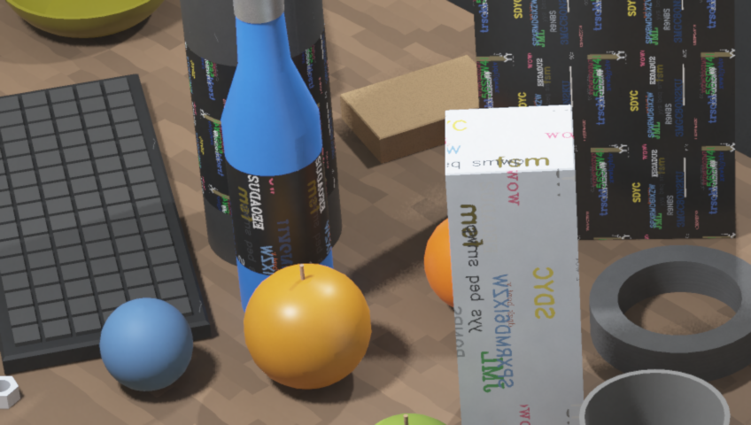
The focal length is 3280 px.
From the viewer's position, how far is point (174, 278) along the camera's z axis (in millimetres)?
2068

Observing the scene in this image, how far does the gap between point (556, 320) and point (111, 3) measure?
632 mm

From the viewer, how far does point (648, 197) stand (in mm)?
2078

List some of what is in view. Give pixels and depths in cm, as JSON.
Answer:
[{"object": "box", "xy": [514, 265], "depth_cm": 183.4}, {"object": "bottle", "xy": [273, 153], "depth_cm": 197.1}]

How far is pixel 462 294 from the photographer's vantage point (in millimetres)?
1847

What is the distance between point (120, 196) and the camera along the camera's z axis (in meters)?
2.15

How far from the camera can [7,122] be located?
2.23 metres

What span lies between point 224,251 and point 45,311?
0.13 m

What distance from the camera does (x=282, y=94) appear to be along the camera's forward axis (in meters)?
1.96

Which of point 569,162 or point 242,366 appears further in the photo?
point 242,366

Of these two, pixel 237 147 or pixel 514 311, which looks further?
pixel 237 147

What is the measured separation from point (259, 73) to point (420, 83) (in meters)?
0.29

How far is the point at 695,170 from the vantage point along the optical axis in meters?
2.06

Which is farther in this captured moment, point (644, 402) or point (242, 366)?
point (242, 366)

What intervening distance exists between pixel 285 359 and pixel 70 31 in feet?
1.46

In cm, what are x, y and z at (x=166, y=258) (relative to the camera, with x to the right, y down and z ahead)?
(-13.3, 3.0, 208.6)

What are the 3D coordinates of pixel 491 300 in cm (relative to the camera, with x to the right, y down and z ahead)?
(6.5, 5.0, 184.9)

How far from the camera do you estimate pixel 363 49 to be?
2.31 m
